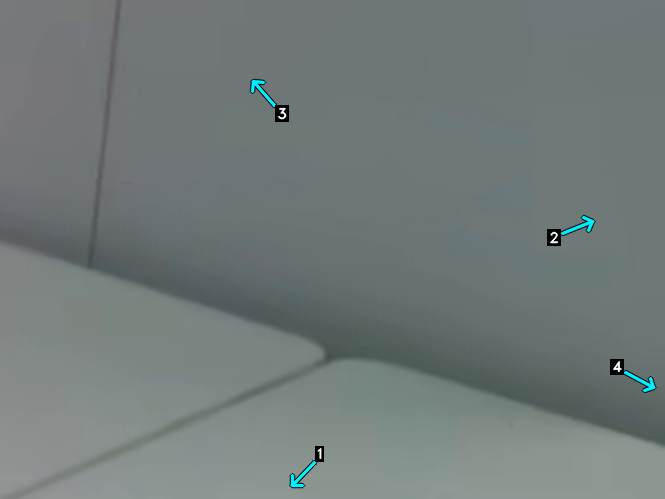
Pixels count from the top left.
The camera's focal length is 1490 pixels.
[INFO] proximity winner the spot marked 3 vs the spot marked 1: The spot marked 1.
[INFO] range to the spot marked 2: 79.1 cm.
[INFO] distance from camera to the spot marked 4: 79.3 cm.
